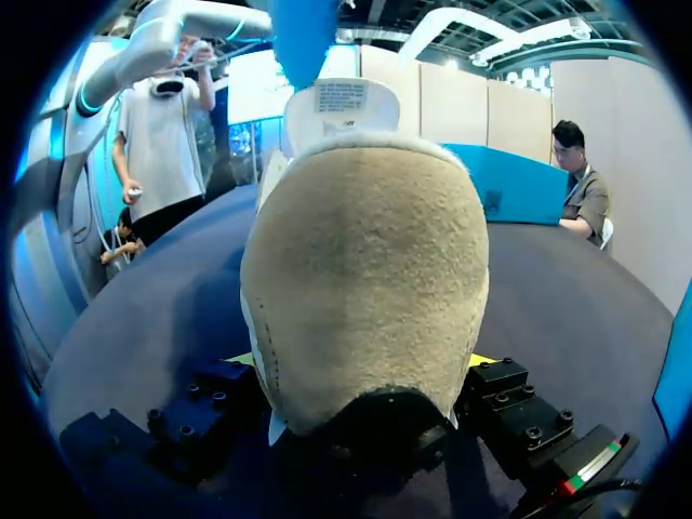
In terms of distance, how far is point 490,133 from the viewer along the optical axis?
1879mm

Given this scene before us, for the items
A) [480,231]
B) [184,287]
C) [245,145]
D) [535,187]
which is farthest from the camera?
[245,145]

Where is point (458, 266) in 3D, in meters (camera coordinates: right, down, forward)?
(0.028, 0.000, 0.060)

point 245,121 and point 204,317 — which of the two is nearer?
point 204,317

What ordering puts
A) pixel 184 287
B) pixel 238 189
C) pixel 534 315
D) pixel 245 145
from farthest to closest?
pixel 245 145 → pixel 238 189 → pixel 184 287 → pixel 534 315

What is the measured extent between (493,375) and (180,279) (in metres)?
0.31

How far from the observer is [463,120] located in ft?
6.00

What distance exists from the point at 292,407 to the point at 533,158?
287.6 centimetres

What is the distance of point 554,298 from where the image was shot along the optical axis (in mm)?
176

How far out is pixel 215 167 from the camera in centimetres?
175.7

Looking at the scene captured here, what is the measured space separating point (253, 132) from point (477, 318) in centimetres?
228.2

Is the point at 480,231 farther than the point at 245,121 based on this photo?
No

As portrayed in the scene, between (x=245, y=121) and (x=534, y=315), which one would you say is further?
(x=245, y=121)

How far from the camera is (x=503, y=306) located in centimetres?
17.4

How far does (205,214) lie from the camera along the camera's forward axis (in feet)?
1.53

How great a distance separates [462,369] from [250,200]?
627 millimetres

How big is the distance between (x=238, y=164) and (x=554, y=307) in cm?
237.0

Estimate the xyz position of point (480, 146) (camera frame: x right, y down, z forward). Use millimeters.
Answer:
(207, -207, 317)

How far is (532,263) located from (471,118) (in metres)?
2.39

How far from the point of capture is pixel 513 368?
72mm

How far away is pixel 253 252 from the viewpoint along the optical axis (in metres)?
0.06

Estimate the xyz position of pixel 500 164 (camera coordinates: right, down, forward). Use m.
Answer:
(0.249, -0.182, 0.326)

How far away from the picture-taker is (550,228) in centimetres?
38.1
